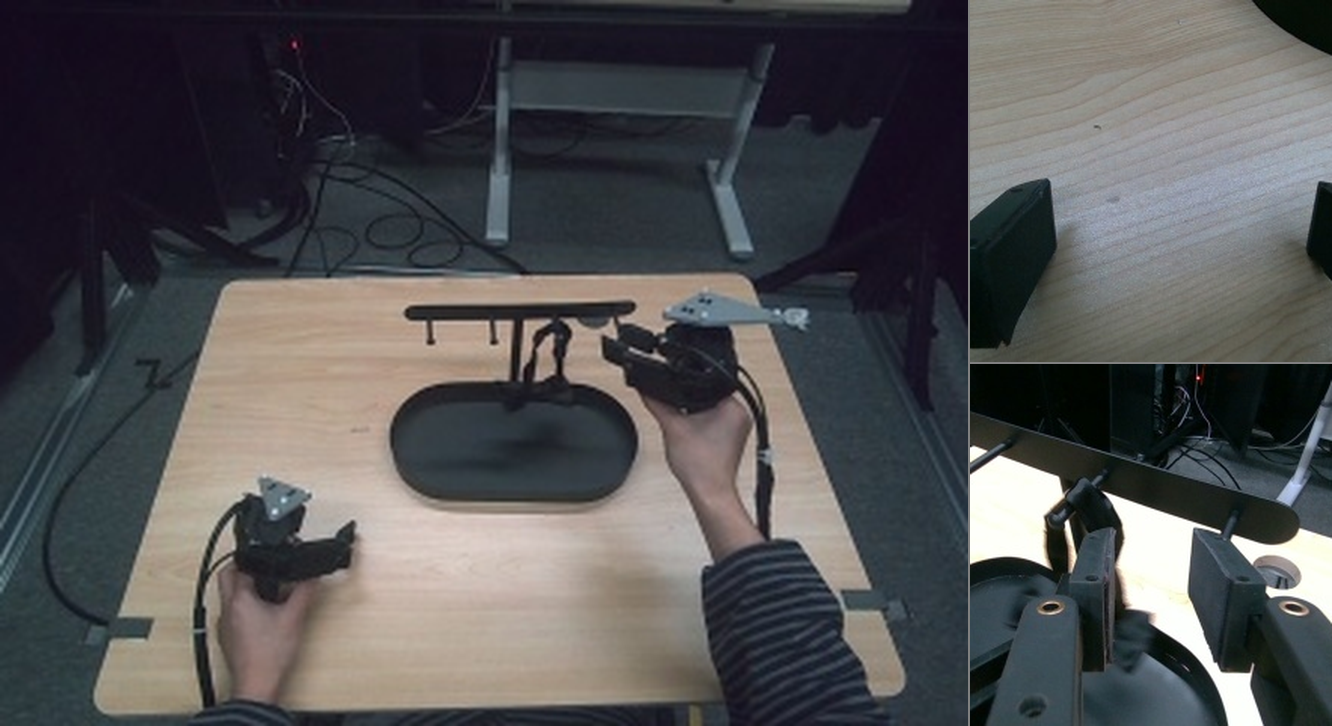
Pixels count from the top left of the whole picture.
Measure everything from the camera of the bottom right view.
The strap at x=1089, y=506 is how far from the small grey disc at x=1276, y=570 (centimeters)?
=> 27.6 centimeters
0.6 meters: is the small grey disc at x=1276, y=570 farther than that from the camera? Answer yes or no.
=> no
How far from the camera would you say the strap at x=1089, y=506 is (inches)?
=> 5.9 inches
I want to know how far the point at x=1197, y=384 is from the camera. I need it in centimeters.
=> 175.0 centimeters
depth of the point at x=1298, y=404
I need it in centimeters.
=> 167.9 centimeters
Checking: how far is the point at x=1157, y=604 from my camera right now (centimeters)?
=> 32.9 centimeters
